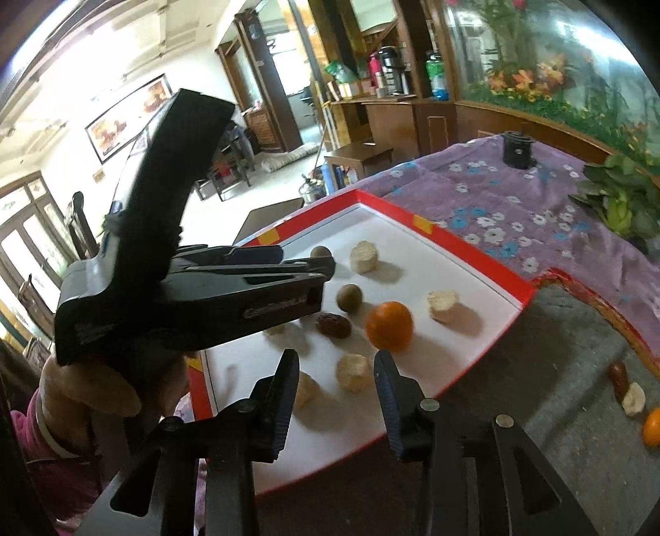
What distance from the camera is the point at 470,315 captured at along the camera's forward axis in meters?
0.185

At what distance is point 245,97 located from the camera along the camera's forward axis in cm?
333.5

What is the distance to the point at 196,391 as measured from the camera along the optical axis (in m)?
0.176

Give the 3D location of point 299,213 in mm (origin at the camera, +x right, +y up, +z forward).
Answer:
(-43, 103, 317)

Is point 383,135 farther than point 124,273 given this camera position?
Yes

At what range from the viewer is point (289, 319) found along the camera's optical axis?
0.114 m

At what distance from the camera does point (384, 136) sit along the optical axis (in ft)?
4.739

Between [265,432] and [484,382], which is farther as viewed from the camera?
[484,382]

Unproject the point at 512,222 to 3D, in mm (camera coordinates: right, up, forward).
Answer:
(227, 90, 253)

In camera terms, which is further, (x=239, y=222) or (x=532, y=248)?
(x=239, y=222)

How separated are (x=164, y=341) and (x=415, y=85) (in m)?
1.731

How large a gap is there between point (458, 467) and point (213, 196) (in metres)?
3.665

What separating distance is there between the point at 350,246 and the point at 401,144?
1.471 meters

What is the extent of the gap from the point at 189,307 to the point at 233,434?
0.044 meters

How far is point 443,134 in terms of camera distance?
1169mm

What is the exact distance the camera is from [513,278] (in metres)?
0.168

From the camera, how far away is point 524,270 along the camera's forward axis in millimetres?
202

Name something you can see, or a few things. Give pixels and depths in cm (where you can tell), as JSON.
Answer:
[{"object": "grey mat", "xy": [556, 351]}, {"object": "tray", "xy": [474, 256], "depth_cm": 20.2}, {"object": "date", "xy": [619, 375]}, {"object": "banana chunk", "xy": [353, 372], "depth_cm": 16.3}, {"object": "orange", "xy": [390, 325], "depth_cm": 16.4}]
